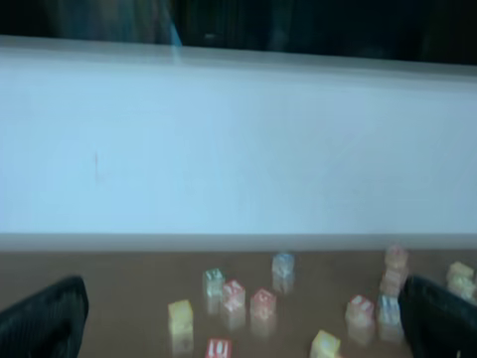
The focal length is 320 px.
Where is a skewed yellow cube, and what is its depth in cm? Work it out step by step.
Pixel: (180, 308)
Opposite edges: (179, 301), (181, 332)
Span in pixels = sqrt((181 - 179)**2 + (332 - 301)**2) = 31 px
True span ~ 4.2 cm
Depth = focal length * true span / span in pixels = 320 * 4.2 / 31 = 43.4 cm
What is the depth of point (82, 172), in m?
0.628
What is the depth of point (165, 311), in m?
0.499
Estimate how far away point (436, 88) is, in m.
0.633
